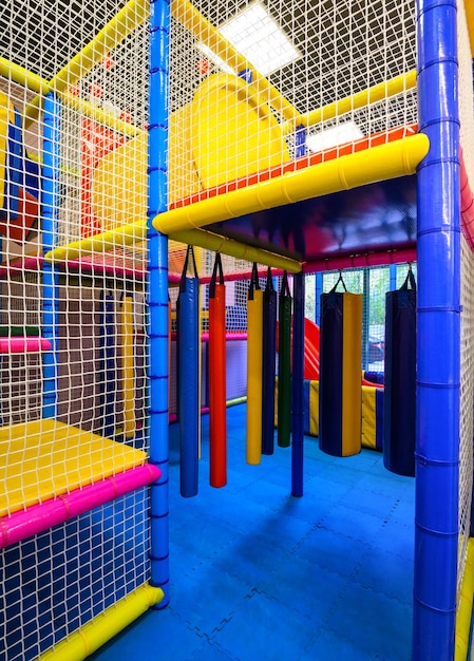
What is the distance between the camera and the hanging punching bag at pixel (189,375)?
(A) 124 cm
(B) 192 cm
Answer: B
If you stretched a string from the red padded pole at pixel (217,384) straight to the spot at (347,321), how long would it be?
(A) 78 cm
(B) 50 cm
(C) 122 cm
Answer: A
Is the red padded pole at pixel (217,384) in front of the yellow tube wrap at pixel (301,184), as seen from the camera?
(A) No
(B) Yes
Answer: A
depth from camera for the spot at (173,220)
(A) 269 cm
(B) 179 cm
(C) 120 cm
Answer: B
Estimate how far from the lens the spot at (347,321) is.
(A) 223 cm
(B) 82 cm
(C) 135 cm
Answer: A
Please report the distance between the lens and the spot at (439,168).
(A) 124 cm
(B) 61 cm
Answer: A
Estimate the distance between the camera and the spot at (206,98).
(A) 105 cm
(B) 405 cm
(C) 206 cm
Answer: C
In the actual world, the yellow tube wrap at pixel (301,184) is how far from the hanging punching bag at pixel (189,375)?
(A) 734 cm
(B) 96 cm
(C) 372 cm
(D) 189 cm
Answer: B
